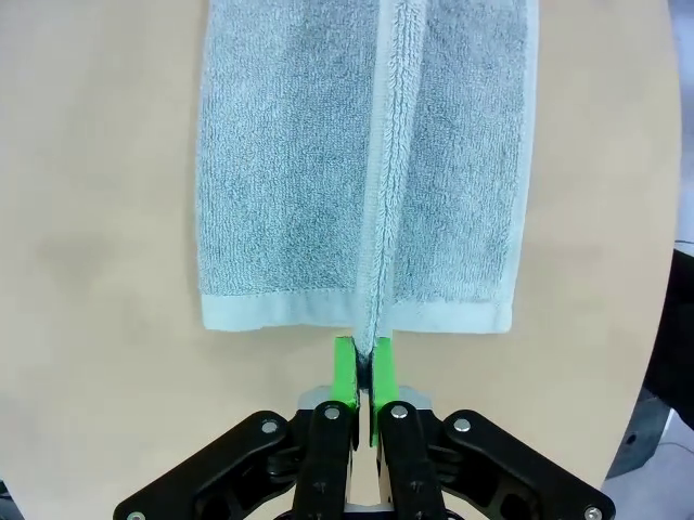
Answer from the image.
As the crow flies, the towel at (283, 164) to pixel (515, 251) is 13.2 cm.
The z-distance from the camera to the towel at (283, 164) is 19.1 cm.
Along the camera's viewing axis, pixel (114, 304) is 21.0 cm out.
